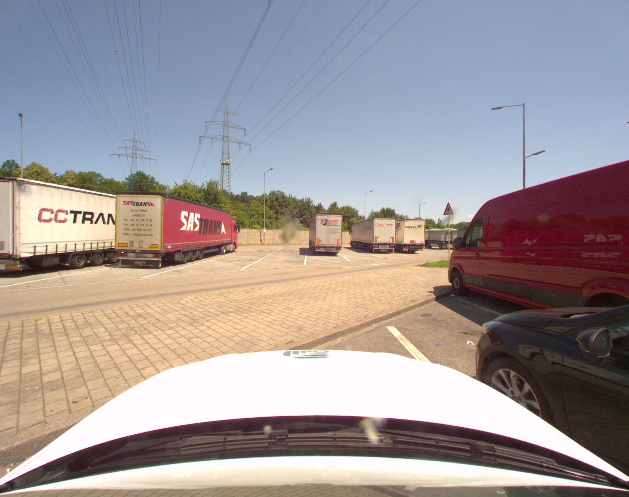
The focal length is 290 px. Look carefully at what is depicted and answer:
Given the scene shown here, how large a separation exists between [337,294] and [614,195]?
5.29 metres

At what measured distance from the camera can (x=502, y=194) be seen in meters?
6.43

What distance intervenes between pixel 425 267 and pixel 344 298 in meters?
9.42

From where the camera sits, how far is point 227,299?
6853 mm

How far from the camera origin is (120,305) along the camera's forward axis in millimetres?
5928

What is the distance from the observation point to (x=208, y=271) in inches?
583

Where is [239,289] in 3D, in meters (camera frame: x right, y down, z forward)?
(-2.14, 1.13, 7.96)

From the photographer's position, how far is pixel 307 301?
670 centimetres

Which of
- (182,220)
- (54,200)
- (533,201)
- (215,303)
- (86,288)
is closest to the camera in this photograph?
(533,201)

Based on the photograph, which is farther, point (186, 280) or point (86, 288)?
point (186, 280)

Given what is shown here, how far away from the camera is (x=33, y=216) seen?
38.0 ft

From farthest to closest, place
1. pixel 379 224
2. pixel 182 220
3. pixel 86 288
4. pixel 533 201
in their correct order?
pixel 379 224 > pixel 182 220 > pixel 86 288 > pixel 533 201

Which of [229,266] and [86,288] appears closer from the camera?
[86,288]

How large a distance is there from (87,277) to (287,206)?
4652cm

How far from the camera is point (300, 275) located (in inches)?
501

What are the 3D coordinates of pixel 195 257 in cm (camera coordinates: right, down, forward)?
(-821, 61, 1930)

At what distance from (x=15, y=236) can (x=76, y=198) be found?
342 cm

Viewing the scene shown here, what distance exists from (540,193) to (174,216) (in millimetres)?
16054

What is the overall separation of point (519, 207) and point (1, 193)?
17200 millimetres

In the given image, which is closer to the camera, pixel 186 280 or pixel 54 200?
pixel 186 280

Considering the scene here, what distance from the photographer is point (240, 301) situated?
6.64 meters

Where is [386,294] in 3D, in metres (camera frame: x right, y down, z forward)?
(1.88, 1.21, 7.73)

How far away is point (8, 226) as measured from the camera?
35.6 feet
